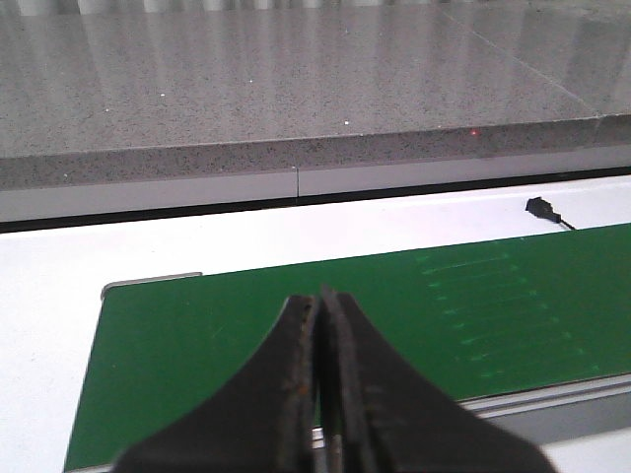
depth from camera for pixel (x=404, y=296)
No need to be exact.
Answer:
15 inches
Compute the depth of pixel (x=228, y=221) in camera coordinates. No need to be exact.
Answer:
23 inches
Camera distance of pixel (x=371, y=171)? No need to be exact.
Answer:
24 inches
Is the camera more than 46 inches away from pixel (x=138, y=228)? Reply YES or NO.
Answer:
NO
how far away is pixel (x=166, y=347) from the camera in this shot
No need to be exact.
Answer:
13 inches
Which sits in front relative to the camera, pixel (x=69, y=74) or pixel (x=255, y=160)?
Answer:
Pixel (x=255, y=160)
